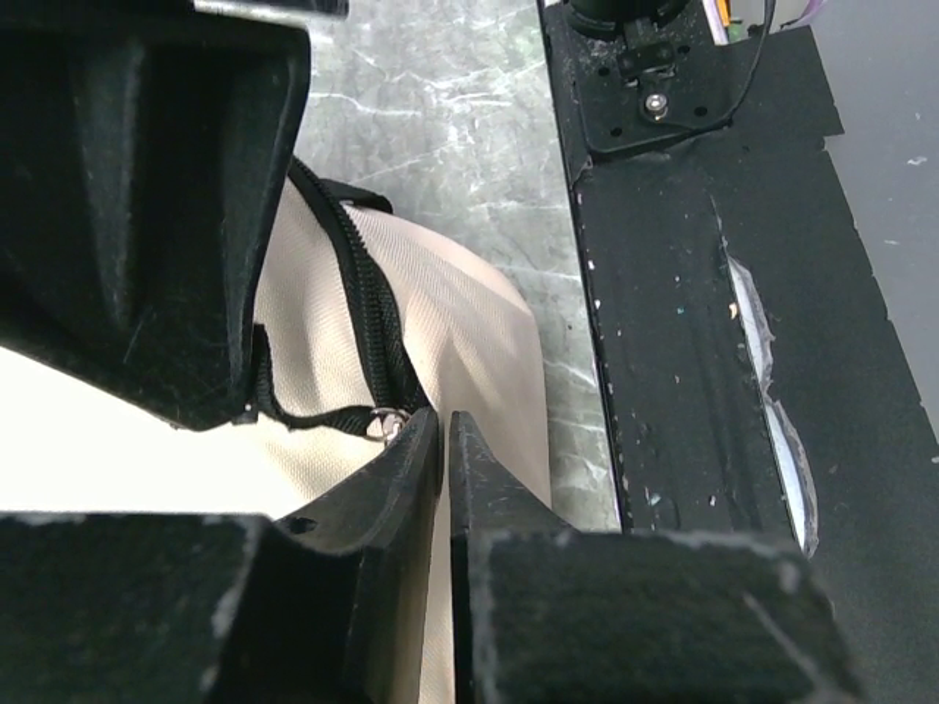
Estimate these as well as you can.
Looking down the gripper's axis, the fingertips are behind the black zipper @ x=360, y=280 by three centimetres.
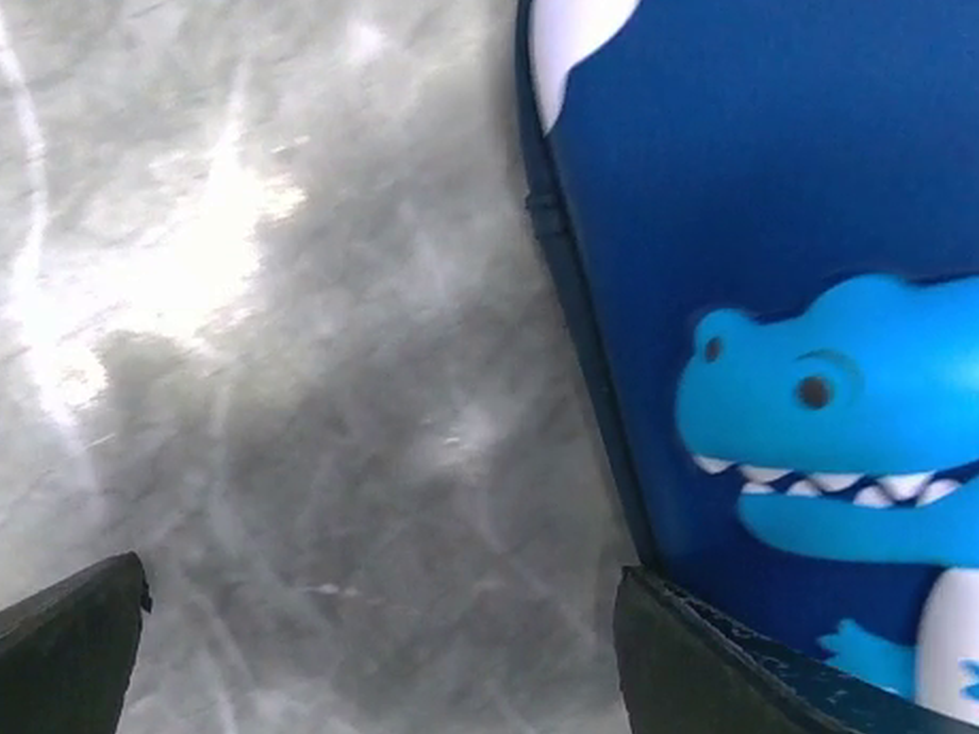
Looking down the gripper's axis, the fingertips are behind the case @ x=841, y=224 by one centimetre.
